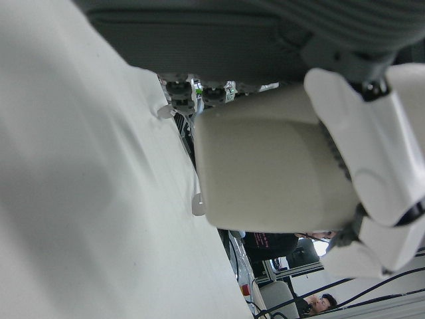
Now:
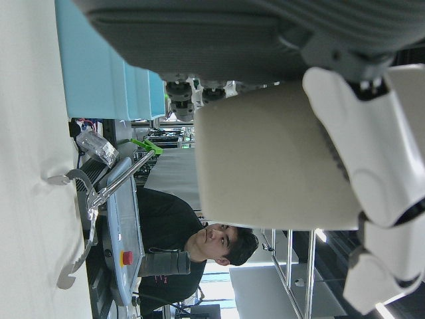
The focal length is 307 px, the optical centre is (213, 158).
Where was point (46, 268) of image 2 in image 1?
[181, 197]
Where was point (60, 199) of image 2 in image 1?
[170, 134]
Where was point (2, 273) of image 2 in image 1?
[154, 197]
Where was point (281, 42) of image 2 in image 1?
on the gripper
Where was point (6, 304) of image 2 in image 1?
[166, 225]
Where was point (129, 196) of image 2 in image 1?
hidden
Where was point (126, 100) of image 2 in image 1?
hidden
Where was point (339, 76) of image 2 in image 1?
on the gripper
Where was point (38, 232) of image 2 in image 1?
[165, 164]
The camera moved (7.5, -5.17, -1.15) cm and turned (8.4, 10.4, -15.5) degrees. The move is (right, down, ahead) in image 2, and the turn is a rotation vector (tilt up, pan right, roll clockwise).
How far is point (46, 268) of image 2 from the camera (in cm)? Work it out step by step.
In image 1: (181, 197)
Lens distortion: small
With the camera's turn undone = (181, 197) rotated by (-8.4, -10.4, 15.5) degrees = (105, 227)
Shift in x = 105 − 46 = 59 px
Pixels from centre = 105 − 213 = -108 px
Depth = (focal length × move right − pixels from centre × move ahead) ÷ shift = (307 × 7.5 − (-108) × (-1.15)) ÷ 59 = (2302.5 − 124.2) ÷ 59 = 2178.3 ÷ 59 = 36.9 cm
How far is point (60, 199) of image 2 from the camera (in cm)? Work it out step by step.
In image 1: (170, 134)
Lens distortion: small
With the camera's turn undone = (170, 134) rotated by (-8.4, -10.4, 15.5) degrees = (114, 160)
Shift in x = 114 − 60 = 54 px
Pixels from centre = 114 − 213 = -99 px
Depth = (focal length × move right − pixels from centre × move ahead) ÷ shift = (307 × 7.5 − (-99) × (-1.15)) ÷ 54 = (2302.5 − 113.85) ÷ 54 = 2188.65 ÷ 54 = 40.5 cm
